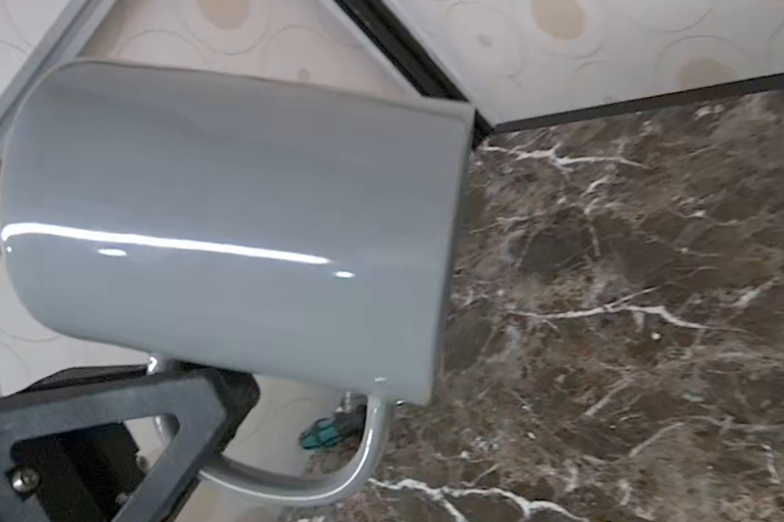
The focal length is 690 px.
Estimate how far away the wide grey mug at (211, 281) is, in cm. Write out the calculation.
Real size ≈ 11.3 cm
Edge pixels: (6, 256), (444, 311)
Size in the image = √((444 - 6)² + (311 - 256)²) = 441 px
Distance = focal length × real size / size in the image = 690 × 11.3 / 441 = 17.7 cm
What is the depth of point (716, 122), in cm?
58.5
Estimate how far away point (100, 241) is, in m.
0.173
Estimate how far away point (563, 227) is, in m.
0.657
